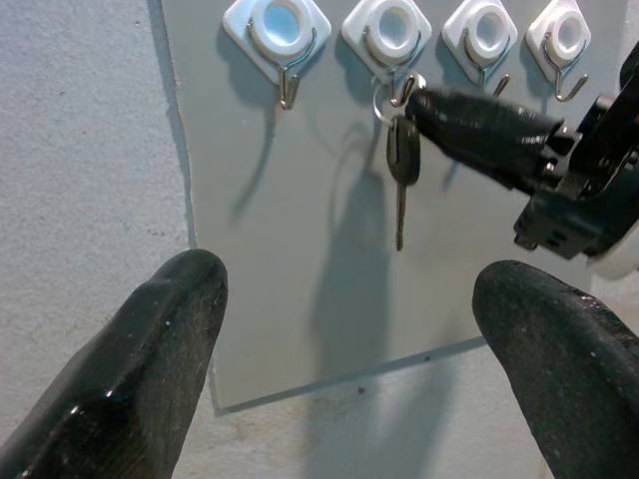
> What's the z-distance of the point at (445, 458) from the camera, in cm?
about 31.6 cm
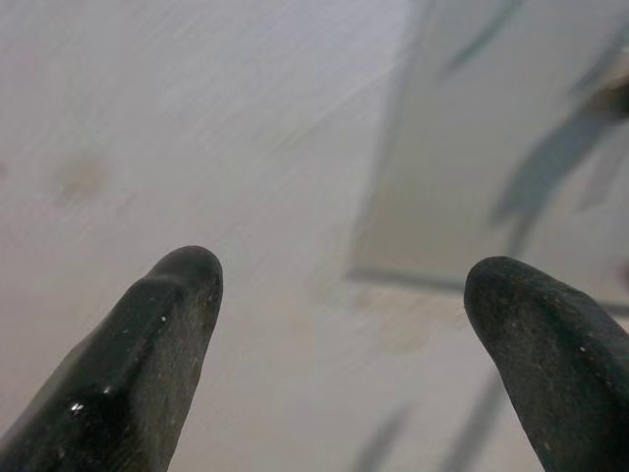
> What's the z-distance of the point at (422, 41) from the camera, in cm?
about 18.3 cm
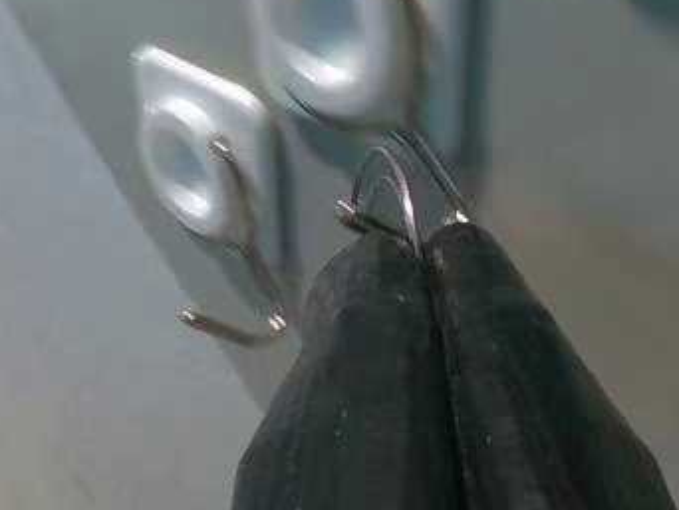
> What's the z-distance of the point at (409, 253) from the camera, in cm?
about 10.0 cm
